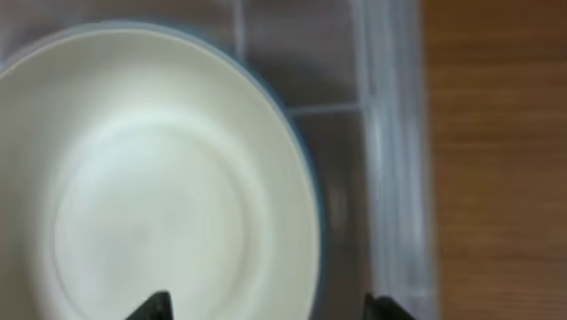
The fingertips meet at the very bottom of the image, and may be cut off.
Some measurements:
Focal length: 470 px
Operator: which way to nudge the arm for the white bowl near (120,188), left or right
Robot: Left.
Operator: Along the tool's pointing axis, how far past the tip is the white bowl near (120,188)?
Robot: 6.1 inches.
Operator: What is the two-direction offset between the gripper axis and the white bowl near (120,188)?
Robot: Left by 3.6 inches and down by 2.4 inches.
